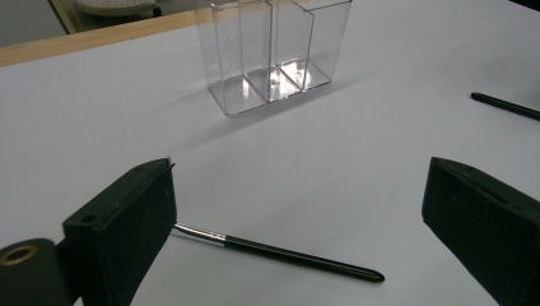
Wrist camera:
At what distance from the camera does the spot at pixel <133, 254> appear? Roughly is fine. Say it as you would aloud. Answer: seven centimetres
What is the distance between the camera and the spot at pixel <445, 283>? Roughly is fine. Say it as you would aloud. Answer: seventeen centimetres
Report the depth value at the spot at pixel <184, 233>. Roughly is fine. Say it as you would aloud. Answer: nineteen centimetres
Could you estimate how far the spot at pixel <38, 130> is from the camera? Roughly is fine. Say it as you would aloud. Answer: twenty-five centimetres
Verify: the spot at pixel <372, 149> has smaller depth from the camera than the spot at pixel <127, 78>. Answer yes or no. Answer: yes
